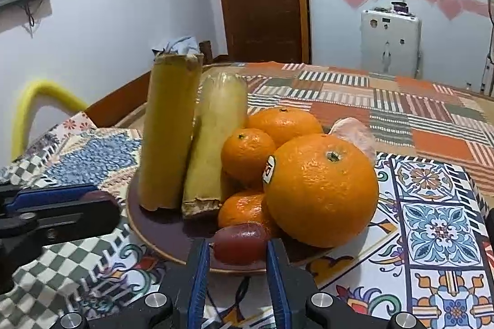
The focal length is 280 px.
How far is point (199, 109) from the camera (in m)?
0.199
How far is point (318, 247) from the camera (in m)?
0.145
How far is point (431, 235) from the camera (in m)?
0.169
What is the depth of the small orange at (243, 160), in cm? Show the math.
Actual size ≈ 3.2 cm
Edge pixels: (237, 180), (255, 129)
Size in pixels = √((255 − 237)² + (180 − 129)²) = 54 px
Distance from the camera = focal length × actual size ÷ size in pixels = 280 × 3.2 ÷ 54 = 16.6 cm
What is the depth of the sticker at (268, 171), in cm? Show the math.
Actual size ≈ 1.4 cm
Edge pixels: (265, 182), (273, 156)
Size in pixels = √((273 − 265)² + (182 − 156)²) = 27 px
Distance from the camera = focal length × actual size ÷ size in pixels = 280 × 1.4 ÷ 27 = 14.5 cm
